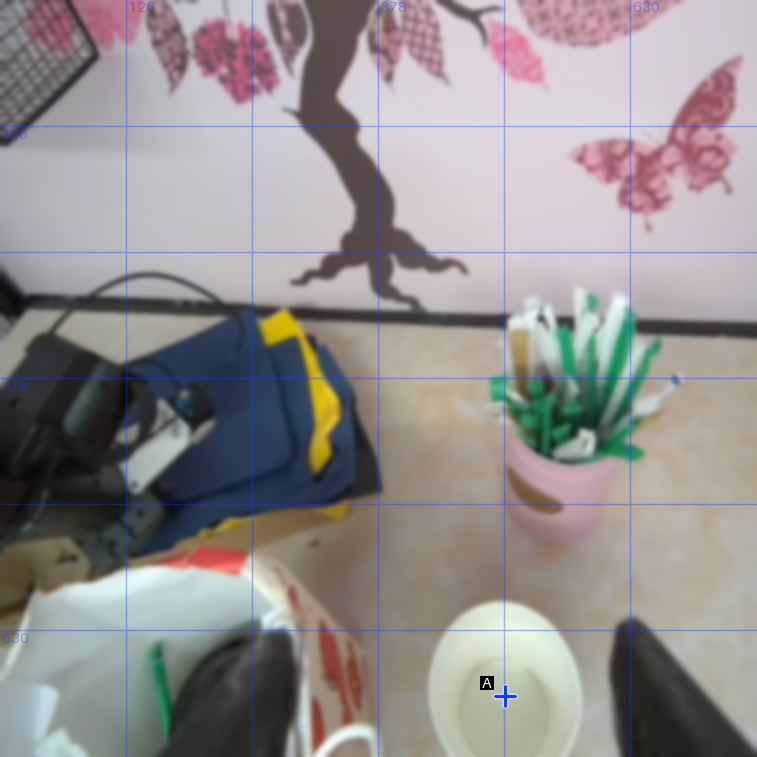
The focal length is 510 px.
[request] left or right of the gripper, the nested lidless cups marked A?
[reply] Right
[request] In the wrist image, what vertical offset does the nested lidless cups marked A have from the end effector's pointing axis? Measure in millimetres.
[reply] Down: 279 mm
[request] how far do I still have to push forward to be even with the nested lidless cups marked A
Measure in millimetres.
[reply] 162 mm
